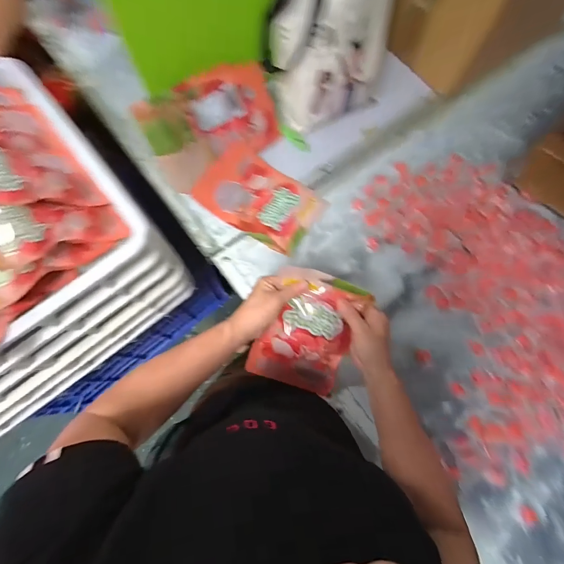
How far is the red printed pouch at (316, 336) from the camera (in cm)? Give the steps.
Endpoints: (331, 276), (285, 383)
Actual size ~ 19.3 cm
Size in pixels = sqrt((331 - 285)**2 + (383 - 276)**2) = 116 px
Focal length ~ 300 px
Distance = focal length * actual size / size in pixels = 300 * 19.3 / 116 = 49.9 cm
